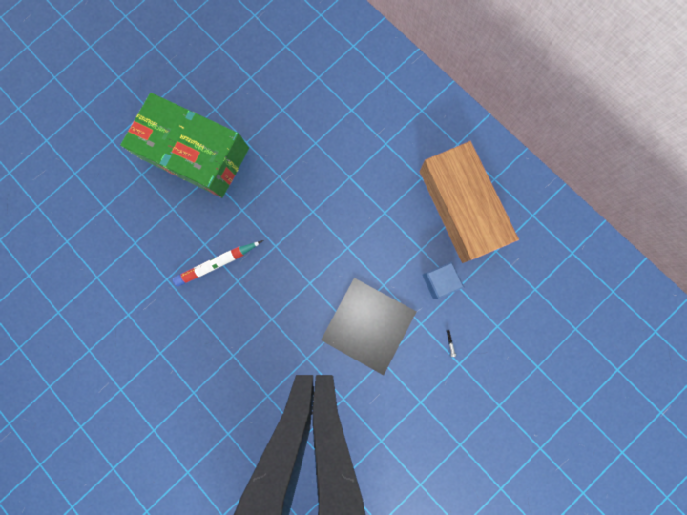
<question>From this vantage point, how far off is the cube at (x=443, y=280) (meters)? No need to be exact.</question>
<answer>0.32</answer>
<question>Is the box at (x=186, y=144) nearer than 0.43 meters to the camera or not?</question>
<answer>yep</answer>
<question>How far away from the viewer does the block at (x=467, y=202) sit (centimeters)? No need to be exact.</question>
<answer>32</answer>
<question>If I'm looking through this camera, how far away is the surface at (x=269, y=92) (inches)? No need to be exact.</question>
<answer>15</answer>
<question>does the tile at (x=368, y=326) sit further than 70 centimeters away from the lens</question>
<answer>nope</answer>
